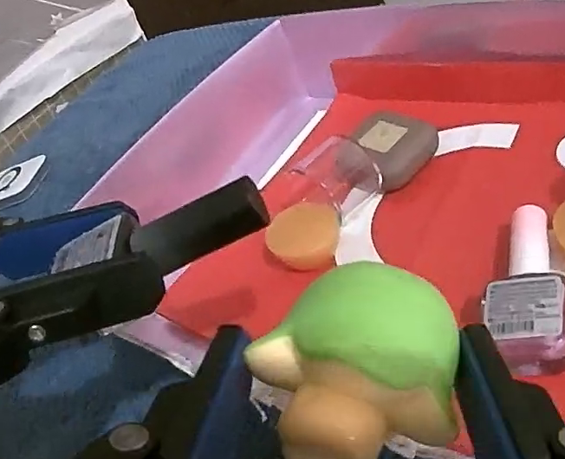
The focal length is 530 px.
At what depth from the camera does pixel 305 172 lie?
0.276m

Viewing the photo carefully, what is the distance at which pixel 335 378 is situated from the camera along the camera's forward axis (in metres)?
0.098

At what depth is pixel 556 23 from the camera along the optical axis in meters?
0.240

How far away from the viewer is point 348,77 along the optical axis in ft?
1.147

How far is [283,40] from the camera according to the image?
35.7 cm

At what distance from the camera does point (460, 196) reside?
258 millimetres

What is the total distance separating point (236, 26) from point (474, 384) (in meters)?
0.578

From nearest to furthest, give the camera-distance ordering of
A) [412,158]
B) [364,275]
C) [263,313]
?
[364,275] → [263,313] → [412,158]

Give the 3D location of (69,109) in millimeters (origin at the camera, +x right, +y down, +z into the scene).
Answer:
(-273, -147, 626)

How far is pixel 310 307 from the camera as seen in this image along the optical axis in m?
0.108

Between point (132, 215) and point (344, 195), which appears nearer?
point (132, 215)

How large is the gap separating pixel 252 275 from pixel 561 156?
17.3 cm

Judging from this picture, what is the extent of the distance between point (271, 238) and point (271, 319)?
0.136 ft

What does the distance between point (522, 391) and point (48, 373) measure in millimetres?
278

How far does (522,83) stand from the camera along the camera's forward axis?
0.273 m

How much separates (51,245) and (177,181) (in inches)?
5.44

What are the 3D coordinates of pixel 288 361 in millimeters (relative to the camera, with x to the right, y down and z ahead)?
(1, 27, 105)

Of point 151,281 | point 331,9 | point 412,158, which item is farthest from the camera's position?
point 331,9

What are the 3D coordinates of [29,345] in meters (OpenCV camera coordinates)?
(-0.067, 0.030, 0.126)

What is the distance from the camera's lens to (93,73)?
812 millimetres

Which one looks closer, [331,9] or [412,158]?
[412,158]

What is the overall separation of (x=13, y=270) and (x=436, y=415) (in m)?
0.153
